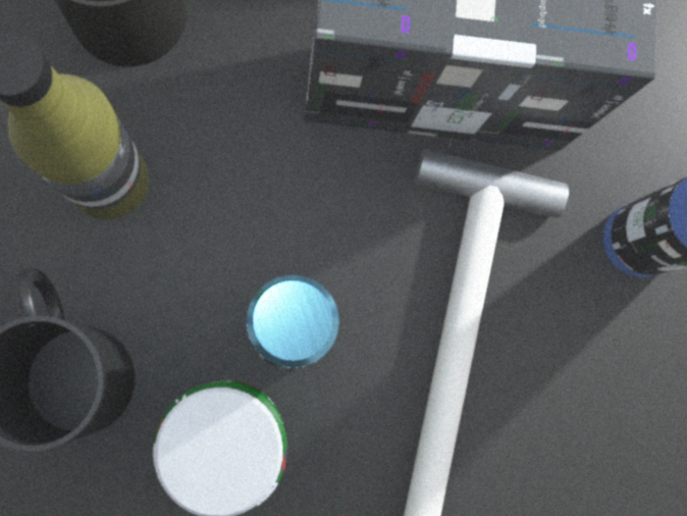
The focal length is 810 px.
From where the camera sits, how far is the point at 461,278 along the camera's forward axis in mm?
590

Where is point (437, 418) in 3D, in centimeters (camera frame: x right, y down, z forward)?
(6.6, 11.2, 57.2)

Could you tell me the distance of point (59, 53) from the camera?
608 mm

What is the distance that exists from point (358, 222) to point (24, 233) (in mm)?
245

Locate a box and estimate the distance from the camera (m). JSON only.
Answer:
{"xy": [475, 47], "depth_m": 0.470}

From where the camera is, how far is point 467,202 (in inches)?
24.44

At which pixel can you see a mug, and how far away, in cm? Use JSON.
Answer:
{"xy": [47, 375], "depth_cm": 57.1}

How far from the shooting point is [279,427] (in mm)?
502

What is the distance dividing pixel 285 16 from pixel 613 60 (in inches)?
10.33

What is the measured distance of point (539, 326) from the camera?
0.612 meters

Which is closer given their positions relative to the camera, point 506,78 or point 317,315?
point 317,315

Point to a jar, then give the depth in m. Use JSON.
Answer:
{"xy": [220, 449], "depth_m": 0.480}

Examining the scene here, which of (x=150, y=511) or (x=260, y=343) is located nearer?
(x=260, y=343)

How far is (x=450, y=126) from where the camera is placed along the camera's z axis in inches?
23.59

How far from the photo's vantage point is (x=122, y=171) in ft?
1.690

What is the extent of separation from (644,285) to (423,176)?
19.0 centimetres

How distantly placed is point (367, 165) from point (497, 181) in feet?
0.321

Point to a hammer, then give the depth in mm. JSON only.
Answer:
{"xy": [462, 320], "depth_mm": 582}

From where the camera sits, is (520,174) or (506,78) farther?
(520,174)

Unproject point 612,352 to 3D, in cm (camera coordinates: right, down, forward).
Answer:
(20.1, 7.0, 61.5)

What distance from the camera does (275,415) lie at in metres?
0.504
